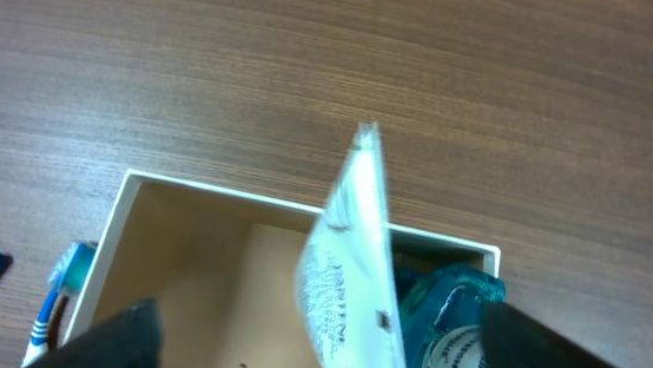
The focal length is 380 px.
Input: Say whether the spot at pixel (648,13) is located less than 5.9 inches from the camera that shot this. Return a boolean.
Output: False
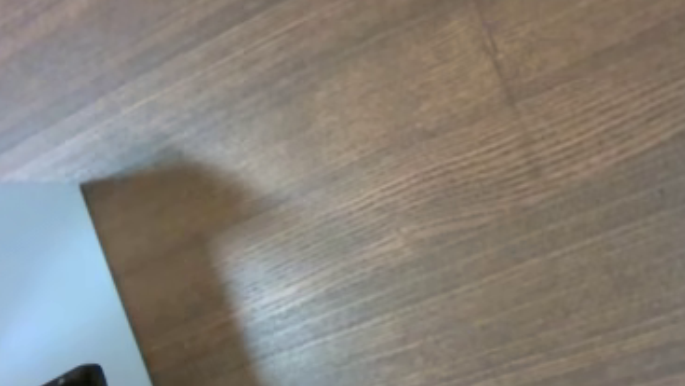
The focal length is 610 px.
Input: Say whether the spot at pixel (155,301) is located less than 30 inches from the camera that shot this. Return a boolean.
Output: True
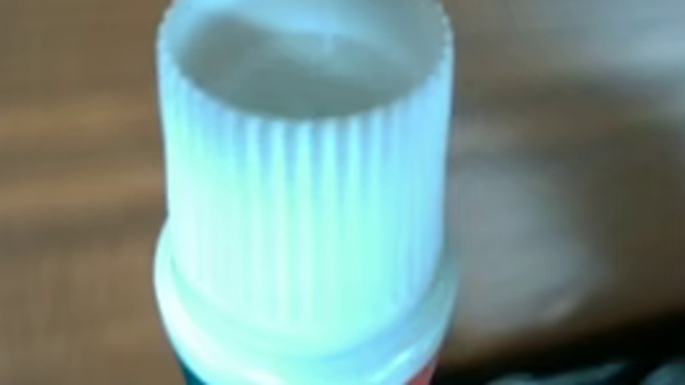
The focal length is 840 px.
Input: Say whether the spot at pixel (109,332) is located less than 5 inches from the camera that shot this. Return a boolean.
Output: False
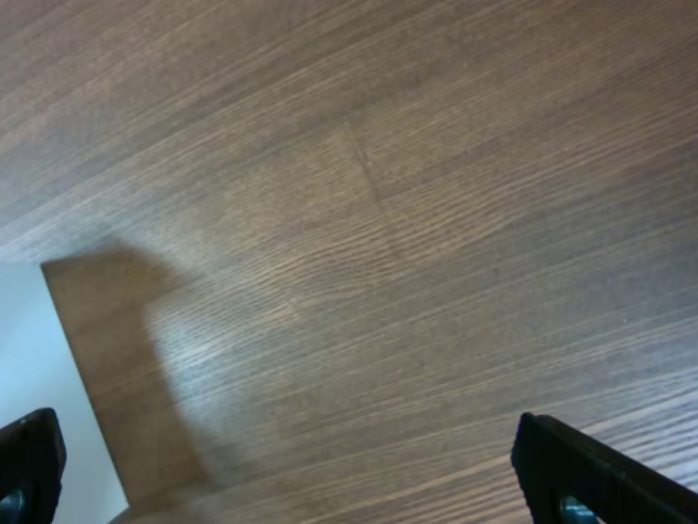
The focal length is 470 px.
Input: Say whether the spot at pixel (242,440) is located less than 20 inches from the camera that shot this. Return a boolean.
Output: True
